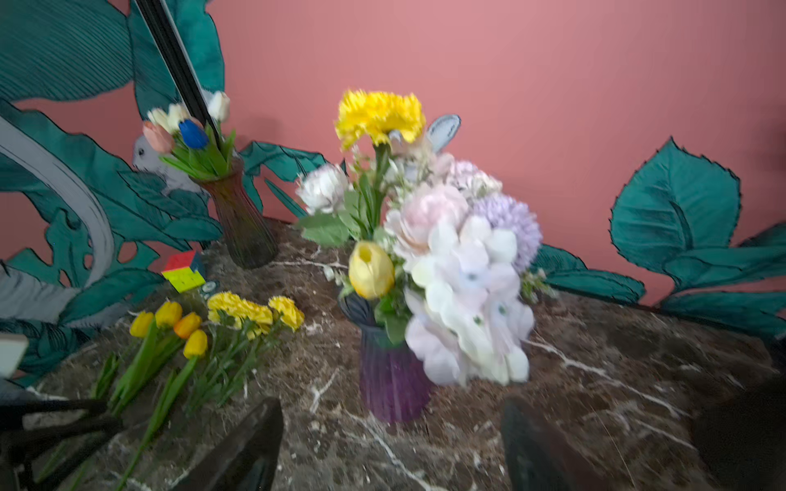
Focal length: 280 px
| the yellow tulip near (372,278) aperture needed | 3.1 centimetres |
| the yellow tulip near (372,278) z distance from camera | 18.3 centimetres |
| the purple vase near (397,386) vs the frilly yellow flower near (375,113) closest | the frilly yellow flower |
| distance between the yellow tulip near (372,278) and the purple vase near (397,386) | 19.9 centimetres |
